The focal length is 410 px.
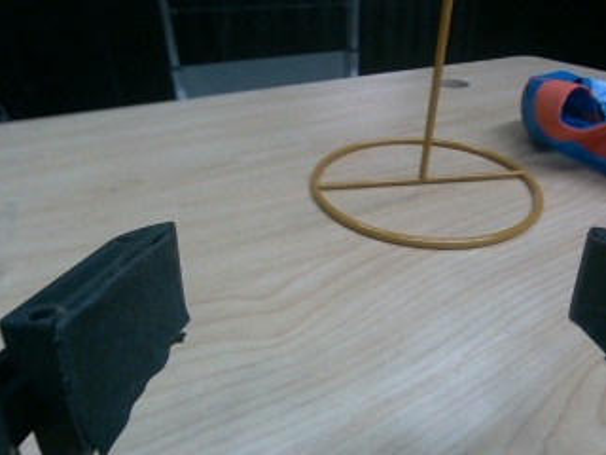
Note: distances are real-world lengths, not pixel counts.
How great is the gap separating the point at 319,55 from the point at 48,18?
983mm

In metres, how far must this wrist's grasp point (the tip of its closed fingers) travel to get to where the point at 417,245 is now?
0.123

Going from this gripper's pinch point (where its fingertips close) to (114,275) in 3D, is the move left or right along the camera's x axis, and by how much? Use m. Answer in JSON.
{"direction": "left", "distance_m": 0.050}

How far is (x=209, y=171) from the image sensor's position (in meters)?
0.322

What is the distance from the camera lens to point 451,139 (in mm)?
362

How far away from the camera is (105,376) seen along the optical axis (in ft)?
0.218

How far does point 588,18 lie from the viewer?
121.4cm

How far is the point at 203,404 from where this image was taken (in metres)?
0.153

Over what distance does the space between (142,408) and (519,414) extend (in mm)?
136

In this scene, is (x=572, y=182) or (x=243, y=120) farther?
(x=243, y=120)

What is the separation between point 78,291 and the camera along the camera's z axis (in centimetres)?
6.5

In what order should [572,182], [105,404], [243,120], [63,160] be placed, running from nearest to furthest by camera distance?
[105,404] < [572,182] < [63,160] < [243,120]

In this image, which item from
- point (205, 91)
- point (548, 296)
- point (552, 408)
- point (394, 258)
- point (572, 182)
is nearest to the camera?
point (552, 408)

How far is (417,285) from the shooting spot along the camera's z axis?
0.659 feet

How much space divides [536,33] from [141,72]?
143.6cm

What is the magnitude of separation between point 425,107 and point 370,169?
0.572 ft

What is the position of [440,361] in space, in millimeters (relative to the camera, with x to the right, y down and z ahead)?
(56, 54, 162)

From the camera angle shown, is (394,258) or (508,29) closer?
(394,258)

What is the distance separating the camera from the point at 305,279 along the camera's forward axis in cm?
20.9

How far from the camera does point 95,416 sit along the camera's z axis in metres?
0.064

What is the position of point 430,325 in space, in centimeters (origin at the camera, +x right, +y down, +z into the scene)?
(5.7, 4.3, 17.8)

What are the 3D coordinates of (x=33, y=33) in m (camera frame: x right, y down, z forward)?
(-0.934, -0.676, 1.510)

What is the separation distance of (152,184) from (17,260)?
98mm

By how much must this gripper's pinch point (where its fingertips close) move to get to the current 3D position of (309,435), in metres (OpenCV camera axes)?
(-0.017, 0.063, 0.028)

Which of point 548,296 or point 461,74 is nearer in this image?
point 548,296

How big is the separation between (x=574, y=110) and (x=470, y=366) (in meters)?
0.266

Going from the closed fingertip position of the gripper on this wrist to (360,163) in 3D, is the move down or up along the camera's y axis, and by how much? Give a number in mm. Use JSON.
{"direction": "up", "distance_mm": 58}
